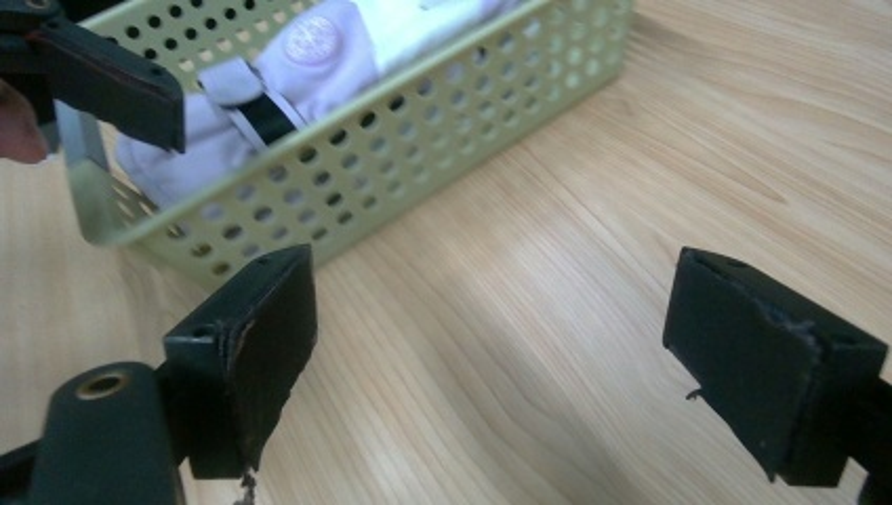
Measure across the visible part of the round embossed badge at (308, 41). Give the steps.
Physical span ≈ 2.9 cm
Opposite edges: (285, 41), (339, 41)
Apparent span = 339 - 285 = 54 px
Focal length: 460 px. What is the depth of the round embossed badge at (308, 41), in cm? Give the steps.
Depth = focal length * physical span / apparent span = 460 * 2.9 / 54 = 24.7 cm
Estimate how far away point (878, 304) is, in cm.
18.4
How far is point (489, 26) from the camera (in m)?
0.197
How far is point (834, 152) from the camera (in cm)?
22.5
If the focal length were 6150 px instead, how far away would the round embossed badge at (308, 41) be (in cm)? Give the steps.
Depth = focal length * physical span / apparent span = 6150 * 2.9 / 54 = 330.3 cm
